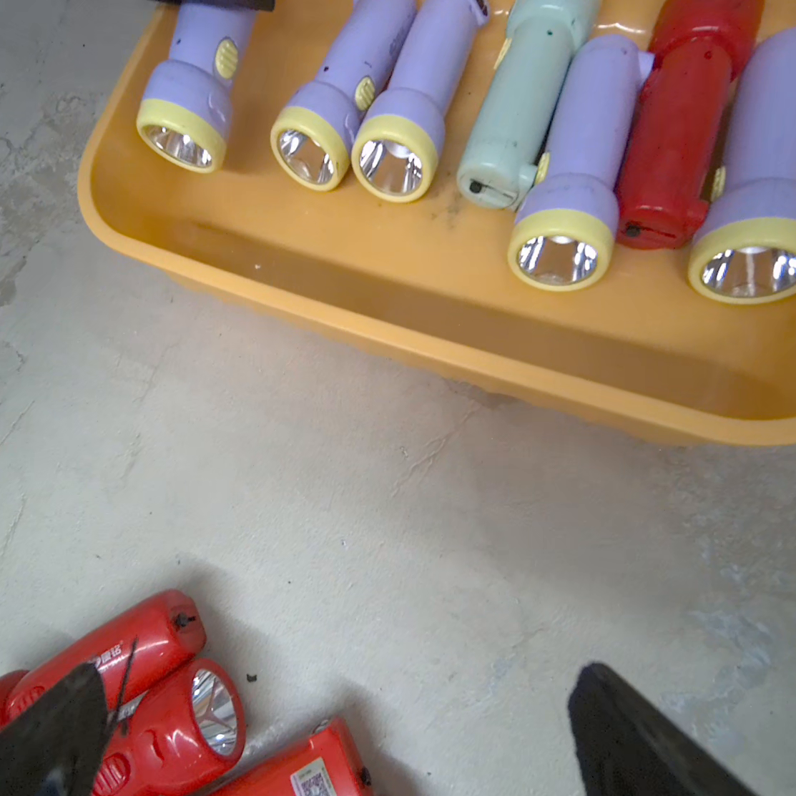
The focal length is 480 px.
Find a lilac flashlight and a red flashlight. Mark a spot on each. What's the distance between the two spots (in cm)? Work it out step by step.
Lilac flashlight: at (184, 109), depth ≈ 25.7 cm
Red flashlight: at (704, 31), depth ≈ 23.2 cm
Gap across the image ≈ 25.9 cm
Depth gap = 25.7 − 23.2 = 2.5 cm
Total distance = √(gap across the image² + depth gap²) = √(25.9² + 2.5²) = 26.0 cm
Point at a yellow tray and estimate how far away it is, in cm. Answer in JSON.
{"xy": [666, 365], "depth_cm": 23.5}
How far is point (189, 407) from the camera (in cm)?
28.8
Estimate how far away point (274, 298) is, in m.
0.21
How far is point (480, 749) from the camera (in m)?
0.21
